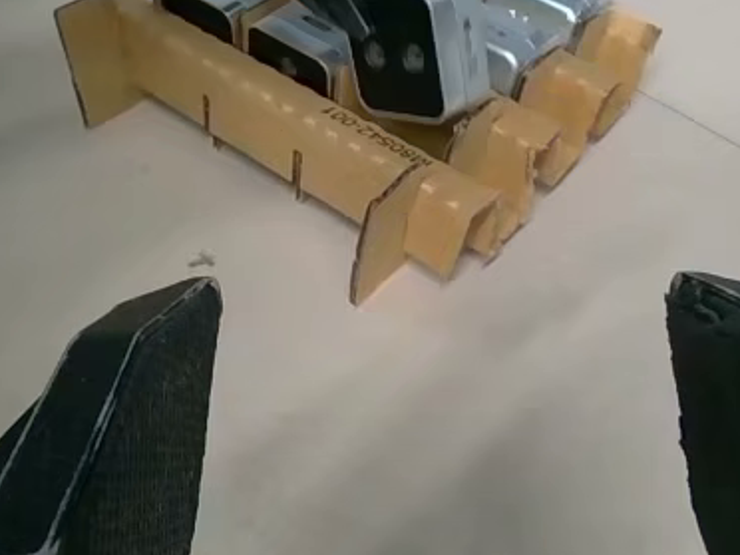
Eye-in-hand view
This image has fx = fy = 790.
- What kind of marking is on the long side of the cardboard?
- Printed dark numbers
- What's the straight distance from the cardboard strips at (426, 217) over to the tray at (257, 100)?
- 0.075 meters.
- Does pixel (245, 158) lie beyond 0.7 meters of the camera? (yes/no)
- No.
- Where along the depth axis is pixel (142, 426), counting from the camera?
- 0.073 meters.
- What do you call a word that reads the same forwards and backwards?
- A palindrome
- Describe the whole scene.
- A folded brown cardboard holder sits on a pale surface, with several silver and black devices in it. Two dark gripper fingers reach in from the lower left and right edges. The surface between the fingers is empty.
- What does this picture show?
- It shows an open gripper over a pale surface, facing a cardboard insert that holds silver devices with black fronts.
